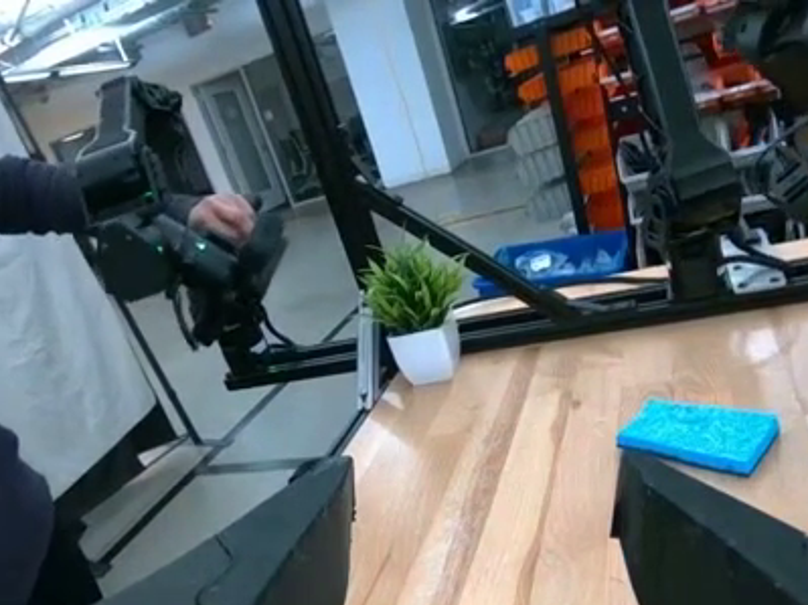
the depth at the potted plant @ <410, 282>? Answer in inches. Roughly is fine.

28 inches

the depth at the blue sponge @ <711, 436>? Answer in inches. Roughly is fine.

19 inches

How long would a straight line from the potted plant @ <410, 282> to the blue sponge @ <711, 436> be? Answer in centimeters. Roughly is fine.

35 centimeters

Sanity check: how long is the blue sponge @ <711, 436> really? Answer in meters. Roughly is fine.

0.11 meters

